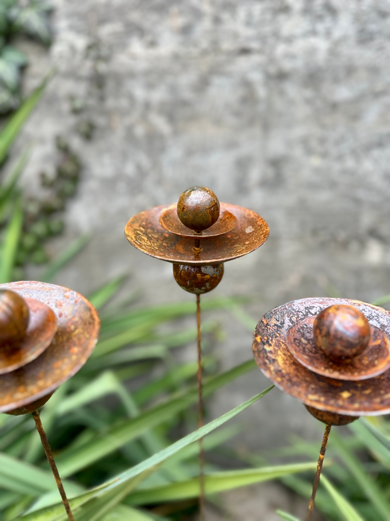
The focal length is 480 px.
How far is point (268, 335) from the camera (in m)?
0.266
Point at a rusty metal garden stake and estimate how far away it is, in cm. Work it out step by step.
Position in the image: (197, 251)
Edges: (195, 186), (203, 517)
Apparent size = sqrt((203 - 195)^2 + (517 - 186)^2) = 331 px
True size: about 22.7 cm
Depth = focal length * true size / apparent size = 480 * 22.7 / 331 = 32.9 cm
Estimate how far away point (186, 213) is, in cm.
30.7
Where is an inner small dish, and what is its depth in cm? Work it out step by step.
Position in the image: (185, 232)
Edges: (159, 223), (235, 226)
Apparent size = sqrt((235 - 159)^2 + (226 - 223)^2) = 76 px
True size: about 5.4 cm
Depth = focal length * true size / apparent size = 480 * 5.4 / 76 = 34.1 cm
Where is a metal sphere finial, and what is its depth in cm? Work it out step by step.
Position in the image: (341, 332)
Edges: (316, 317), (366, 346)
Apparent size = sqrt((366 - 316)^2 + (346 - 317)^2) = 58 px
True size: about 2.9 cm
Depth = focal length * true size / apparent size = 480 * 2.9 / 58 = 24.0 cm
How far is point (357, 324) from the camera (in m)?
0.237
